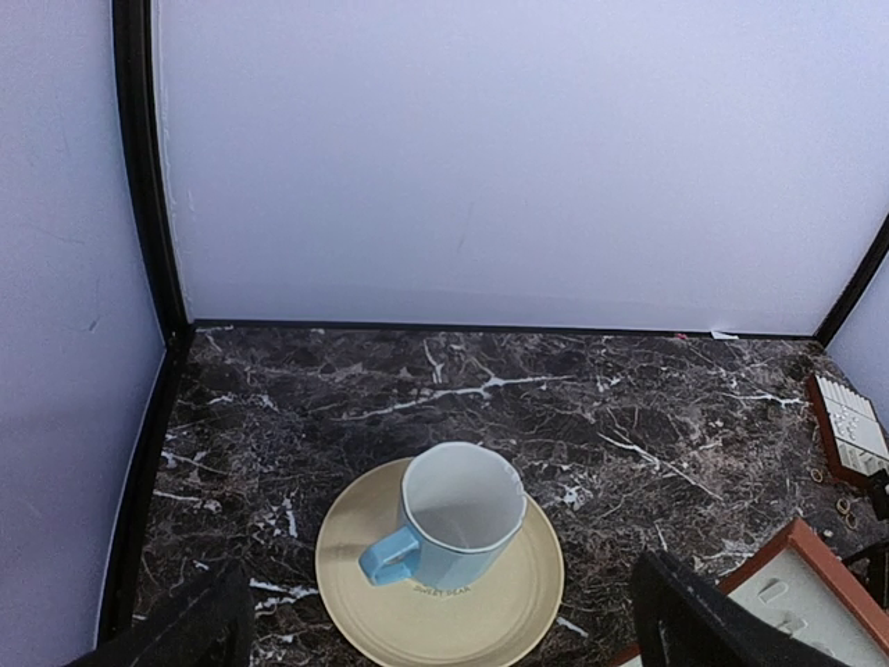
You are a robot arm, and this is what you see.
Which sideways direction is toward the beige saucer near (403, 624) for the gripper, left or right? left
Please indicate whether the robot's gripper is to the left or right of the mug in the image. left
Which vertical direction in image space decreases the gripper's distance from the beige saucer near (403, 624)? down
